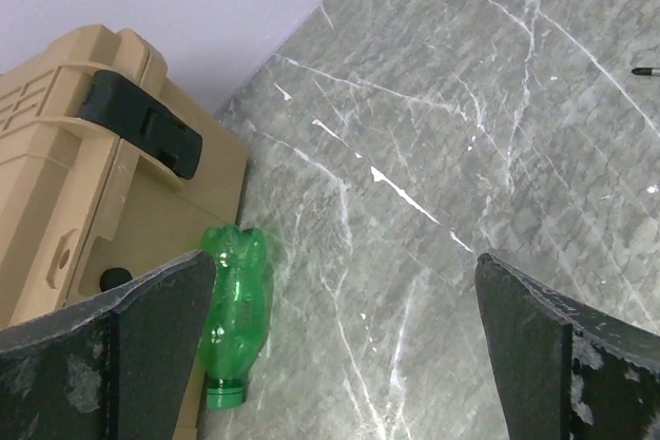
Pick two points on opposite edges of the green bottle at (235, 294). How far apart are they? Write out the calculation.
True span ≈ 15.7 cm
Endpoints: (233, 407), (237, 227)
Span in pixels = √((237 - 233)² + (407 - 227)²) = 180 px
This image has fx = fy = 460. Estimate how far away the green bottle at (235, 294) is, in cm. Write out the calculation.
Distance from the camera = focal length × true span / span in pixels = 460 × 15.7 / 180 = 40.1 cm
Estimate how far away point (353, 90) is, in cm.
51.2
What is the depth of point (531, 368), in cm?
10.1
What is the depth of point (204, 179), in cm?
45.8
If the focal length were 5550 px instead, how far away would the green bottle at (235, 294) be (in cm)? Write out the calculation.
Distance from the camera = focal length × true span / span in pixels = 5550 × 15.7 / 180 = 484.1 cm
